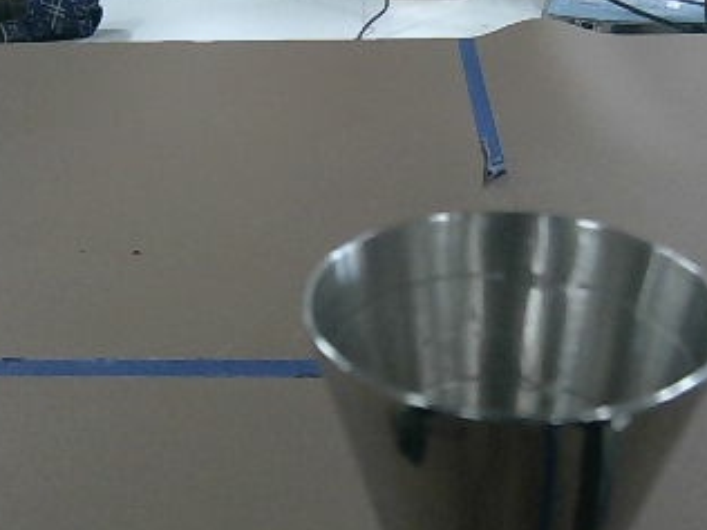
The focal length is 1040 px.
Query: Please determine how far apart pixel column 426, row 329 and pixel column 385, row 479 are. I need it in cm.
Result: approximately 2.9cm
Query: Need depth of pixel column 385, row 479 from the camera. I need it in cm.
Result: approximately 11.7cm
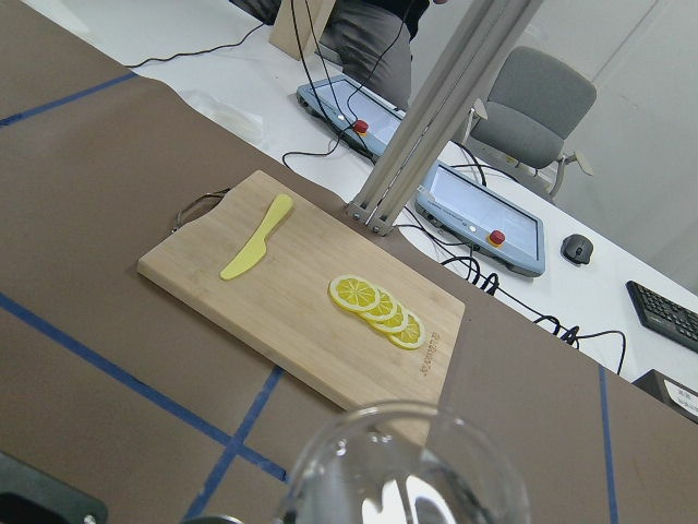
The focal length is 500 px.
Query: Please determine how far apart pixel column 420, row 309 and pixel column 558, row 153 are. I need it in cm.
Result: approximately 191.3cm
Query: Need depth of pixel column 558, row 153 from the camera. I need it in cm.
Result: approximately 224.8cm
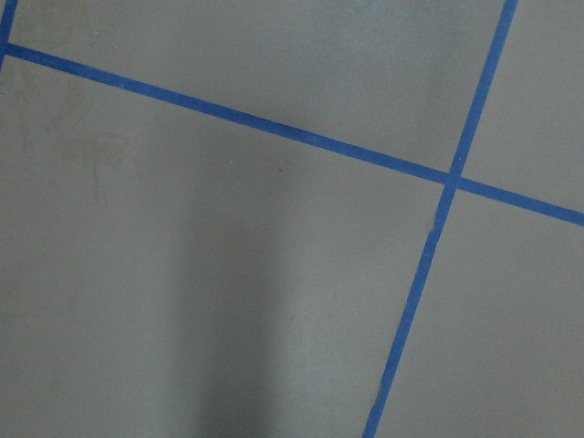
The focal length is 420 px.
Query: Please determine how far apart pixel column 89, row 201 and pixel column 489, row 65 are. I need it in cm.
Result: approximately 35.6cm
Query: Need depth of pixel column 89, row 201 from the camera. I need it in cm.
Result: approximately 36.7cm
